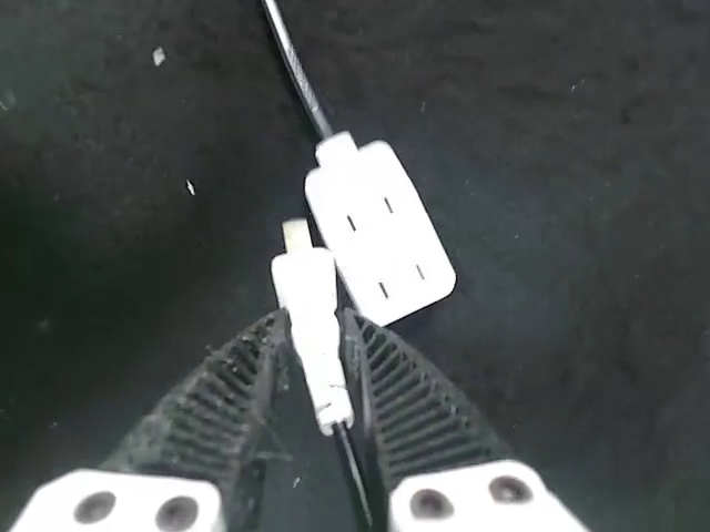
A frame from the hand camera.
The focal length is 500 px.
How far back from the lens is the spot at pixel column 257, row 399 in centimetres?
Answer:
9.6 centimeters
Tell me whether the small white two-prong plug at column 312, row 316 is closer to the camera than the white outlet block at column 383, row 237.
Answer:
yes
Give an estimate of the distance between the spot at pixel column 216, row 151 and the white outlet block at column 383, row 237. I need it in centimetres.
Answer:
5.9 centimeters
